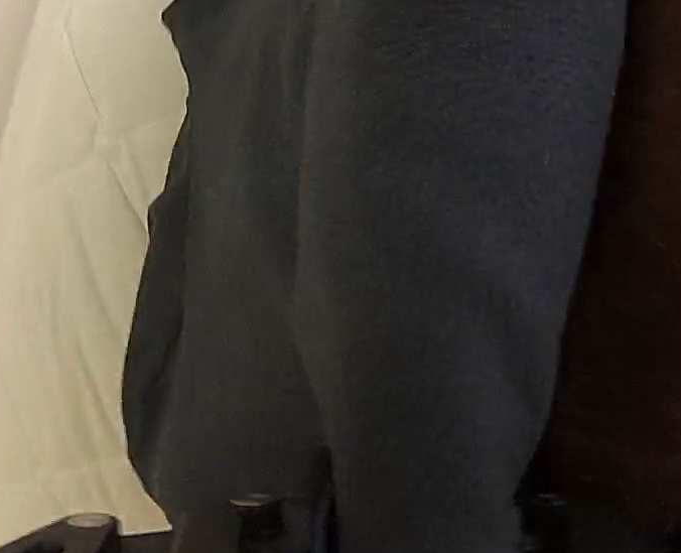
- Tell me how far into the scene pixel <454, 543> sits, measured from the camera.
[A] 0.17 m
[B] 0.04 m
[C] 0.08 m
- C
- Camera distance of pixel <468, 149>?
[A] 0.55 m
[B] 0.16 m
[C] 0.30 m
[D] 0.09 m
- D
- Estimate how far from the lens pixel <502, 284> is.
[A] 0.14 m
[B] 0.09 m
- B
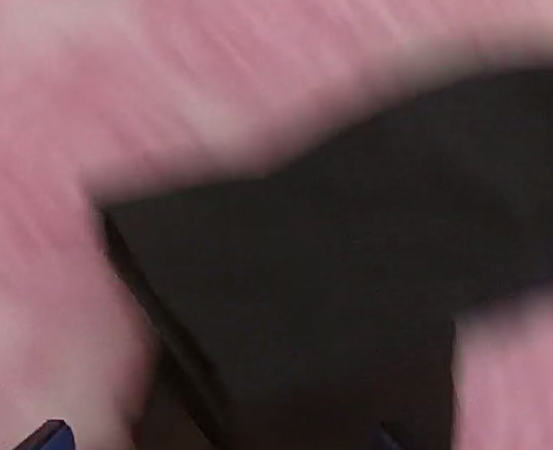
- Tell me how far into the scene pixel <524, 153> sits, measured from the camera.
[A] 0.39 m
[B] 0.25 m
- B
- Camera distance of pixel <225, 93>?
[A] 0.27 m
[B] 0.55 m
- A
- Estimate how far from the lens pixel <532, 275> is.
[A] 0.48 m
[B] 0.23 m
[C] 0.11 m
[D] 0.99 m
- B
